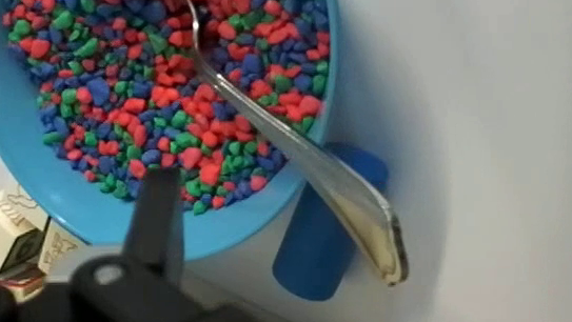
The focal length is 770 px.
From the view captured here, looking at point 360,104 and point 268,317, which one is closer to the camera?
point 360,104

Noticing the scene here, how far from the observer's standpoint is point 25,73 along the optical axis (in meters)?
0.350

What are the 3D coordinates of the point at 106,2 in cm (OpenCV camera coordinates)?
(-7.7, -6.8, 32.5)

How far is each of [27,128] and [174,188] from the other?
0.731 feet

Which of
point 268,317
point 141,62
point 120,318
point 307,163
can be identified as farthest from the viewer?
point 268,317

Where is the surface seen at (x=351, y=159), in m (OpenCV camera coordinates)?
(0.027, -0.001, 0.323)

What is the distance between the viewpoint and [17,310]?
0.110 metres

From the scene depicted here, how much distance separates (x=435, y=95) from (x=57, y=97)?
0.542ft

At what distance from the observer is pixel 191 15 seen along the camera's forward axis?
306 mm

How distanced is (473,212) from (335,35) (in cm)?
10.4

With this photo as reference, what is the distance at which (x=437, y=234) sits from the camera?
324 millimetres

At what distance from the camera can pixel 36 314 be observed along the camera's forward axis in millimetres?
114

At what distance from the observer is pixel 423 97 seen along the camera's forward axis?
0.311m

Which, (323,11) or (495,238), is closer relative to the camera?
(323,11)

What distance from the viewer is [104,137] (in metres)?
0.338

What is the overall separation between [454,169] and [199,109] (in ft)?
0.349

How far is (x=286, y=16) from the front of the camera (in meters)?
0.289

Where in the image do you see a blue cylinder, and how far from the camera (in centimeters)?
[315,243], 32.6 centimeters
